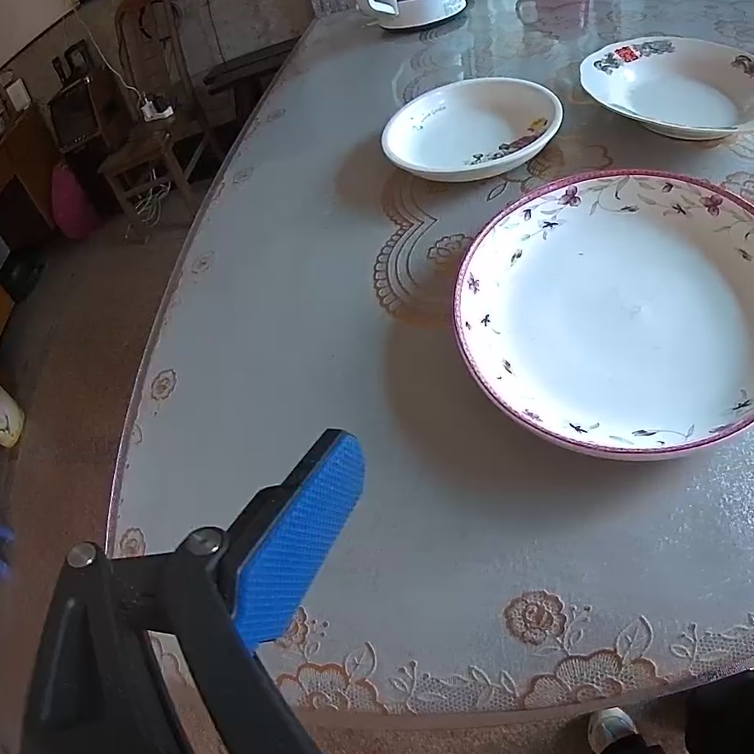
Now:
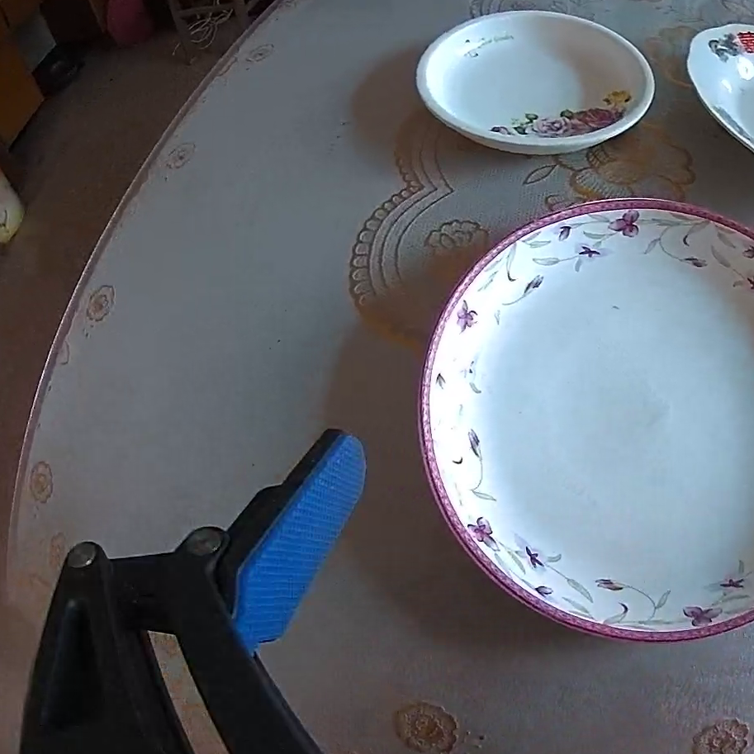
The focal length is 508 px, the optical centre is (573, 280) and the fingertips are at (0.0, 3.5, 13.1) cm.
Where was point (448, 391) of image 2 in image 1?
[476, 334]
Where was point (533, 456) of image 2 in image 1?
[554, 364]
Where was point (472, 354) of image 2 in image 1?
[486, 310]
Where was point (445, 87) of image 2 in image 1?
[407, 151]
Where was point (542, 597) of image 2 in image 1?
[595, 444]
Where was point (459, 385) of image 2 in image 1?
[483, 331]
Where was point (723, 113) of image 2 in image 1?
[619, 107]
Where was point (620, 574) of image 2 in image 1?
[650, 423]
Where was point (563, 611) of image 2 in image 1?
[615, 447]
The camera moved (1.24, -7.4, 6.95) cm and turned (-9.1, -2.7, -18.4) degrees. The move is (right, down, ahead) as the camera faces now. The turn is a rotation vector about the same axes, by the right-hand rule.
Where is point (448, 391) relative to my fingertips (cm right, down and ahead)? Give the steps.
In image 1: (476, 334)
Lens distortion: small
Corrected for the turn = (476, 334) rotated by (9.1, 2.7, 18.4) degrees = (501, 225)
Shift in y = 225 - 391 = -166 px
Pixels from centre = 225 - 280 = -55 px
Depth = (focal length * move down - pixels from centre * move ahead) / shift = (508 * (-7.4) - (-55) * 6.95) / (-166) = (-3759.2 - (-382.25)) / (-166) = -3376.95 / (-166) = 20.3 cm
Right of the camera: about -5.2 cm
Down from the camera: about 4.6 cm
From the fingertips = (right, down, depth) - fingertips = (-5.2, 4.6, 20.3) - (0.0, 3.5, 13.1) = (-5.2, 1.1, 7.2) cm
Between the fingers? no
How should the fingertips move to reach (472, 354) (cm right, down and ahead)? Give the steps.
In image 1: (486, 310)
Lens distortion: small
Corrected for the turn = (486, 310) rotated by (9.1, 2.7, 18.4) degrees = (517, 205)
Shift in y = 205 - 354 = -149 px
Pixels from centre = 205 - 280 = -75 px
Depth = (focal length * move down - pixels from centre * move ahead) / shift = (508 * (-7.4) - (-75) * 6.95) / (-149) = (-3759.2 - (-521.25)) / (-149) = -3237.95 / (-149) = 21.7 cm
Right of the camera: about -4.4 cm
Down from the camera: about 3.3 cm
From the fingertips = (right, down, depth) - fingertips = (-4.4, 3.3, 21.7) - (0.0, 3.5, 13.1) = (-4.4, -0.2, 8.6) cm
Between the fingers? no
